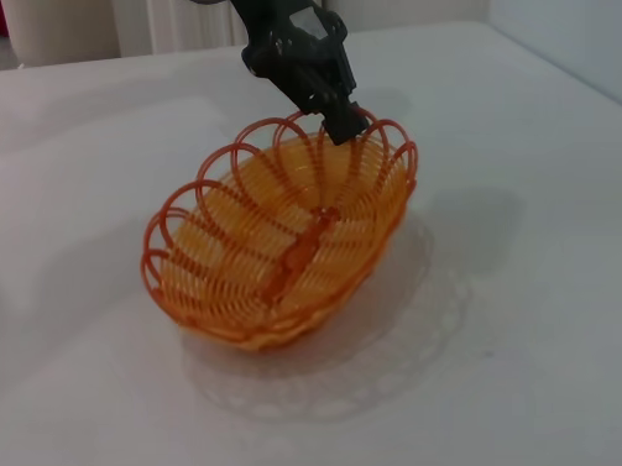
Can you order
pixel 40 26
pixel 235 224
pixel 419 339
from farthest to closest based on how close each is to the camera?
pixel 40 26
pixel 235 224
pixel 419 339

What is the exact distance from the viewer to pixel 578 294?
1.333ft

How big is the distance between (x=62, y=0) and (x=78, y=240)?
1.618m

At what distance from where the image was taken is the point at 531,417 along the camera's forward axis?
333 millimetres

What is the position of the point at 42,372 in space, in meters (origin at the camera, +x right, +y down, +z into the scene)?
(-0.129, 0.067, 0.370)

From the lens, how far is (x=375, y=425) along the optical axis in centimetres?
33.2

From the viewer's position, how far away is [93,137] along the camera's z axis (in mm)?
598

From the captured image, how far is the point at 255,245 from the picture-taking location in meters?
0.428

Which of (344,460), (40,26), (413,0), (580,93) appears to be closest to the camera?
(344,460)

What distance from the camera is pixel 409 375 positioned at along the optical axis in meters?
0.358

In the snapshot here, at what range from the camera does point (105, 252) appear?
17.98 inches

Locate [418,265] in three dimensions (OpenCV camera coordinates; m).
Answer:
(0.063, 0.019, 0.435)

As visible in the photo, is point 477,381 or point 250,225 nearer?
point 477,381

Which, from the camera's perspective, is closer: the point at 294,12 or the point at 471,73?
the point at 294,12

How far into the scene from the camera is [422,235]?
46.2 cm

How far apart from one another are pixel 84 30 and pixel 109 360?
1.757m

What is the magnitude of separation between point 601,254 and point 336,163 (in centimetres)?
16.6

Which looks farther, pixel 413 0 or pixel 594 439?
pixel 413 0

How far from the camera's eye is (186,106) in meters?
0.645

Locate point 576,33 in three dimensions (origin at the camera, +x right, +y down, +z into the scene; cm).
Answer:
(24.2, -18.1, 67.4)

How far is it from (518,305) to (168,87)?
0.411m

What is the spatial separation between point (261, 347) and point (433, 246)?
0.135 metres

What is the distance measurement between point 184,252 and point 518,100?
1.186 ft
